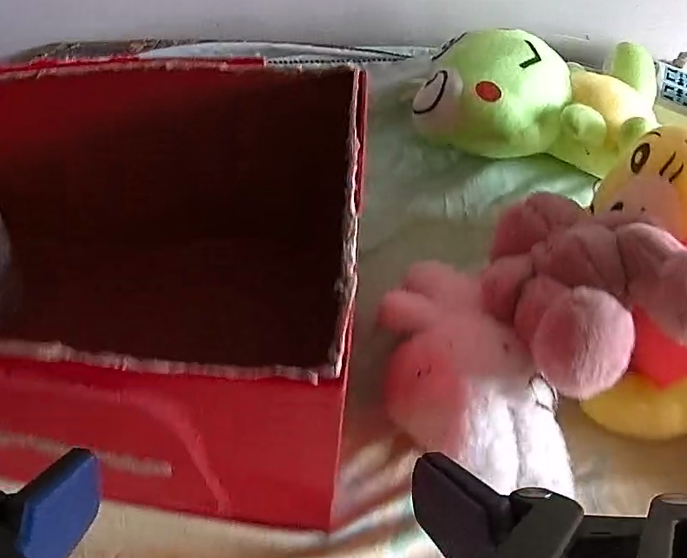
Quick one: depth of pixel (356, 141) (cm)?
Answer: 27.6 centimeters
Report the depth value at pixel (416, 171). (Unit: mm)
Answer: 466 millimeters
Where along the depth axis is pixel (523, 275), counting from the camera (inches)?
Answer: 11.7 inches
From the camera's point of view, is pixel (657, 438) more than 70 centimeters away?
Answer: No
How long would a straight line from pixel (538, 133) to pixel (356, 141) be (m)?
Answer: 0.201 meters
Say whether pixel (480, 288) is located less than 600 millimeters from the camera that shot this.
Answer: Yes
